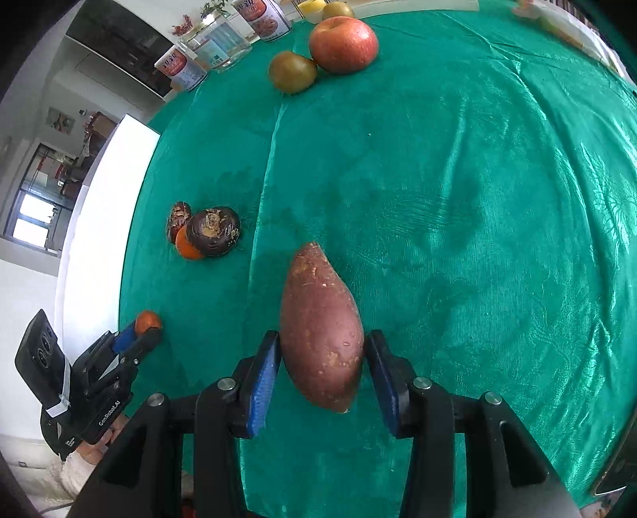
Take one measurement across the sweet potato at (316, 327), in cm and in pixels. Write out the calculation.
Physical span ≈ 3.8 cm
Opposite edges: (278, 327), (363, 327)
Span in the image = 363 - 278 = 85 px
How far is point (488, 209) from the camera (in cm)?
11.2
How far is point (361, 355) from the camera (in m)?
0.10
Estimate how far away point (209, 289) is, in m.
0.19
